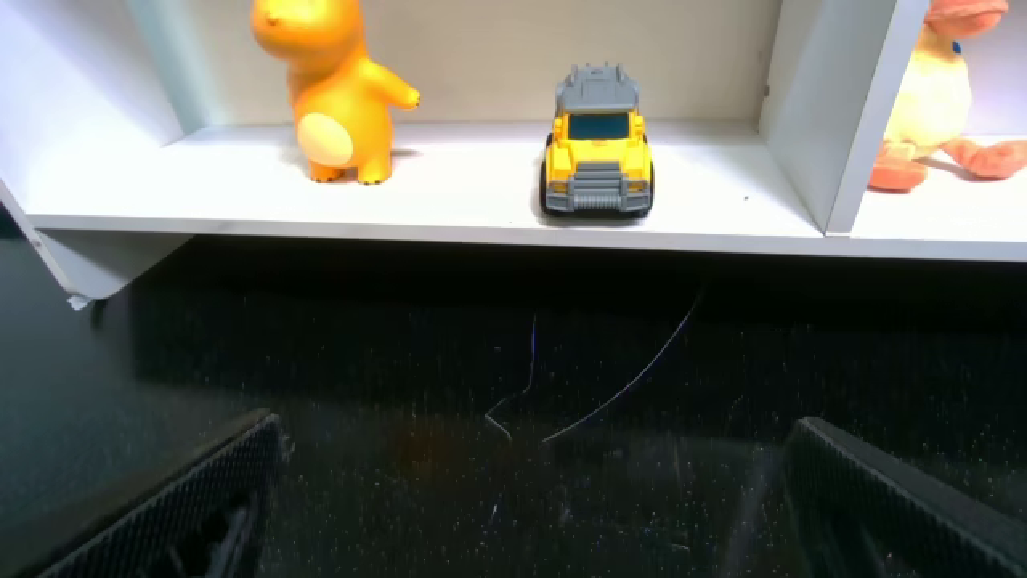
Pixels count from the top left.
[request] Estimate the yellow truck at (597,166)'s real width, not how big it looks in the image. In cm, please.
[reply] Something like 5.4 centimeters.
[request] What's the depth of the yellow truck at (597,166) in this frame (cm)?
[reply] The depth is 26.8 centimeters.
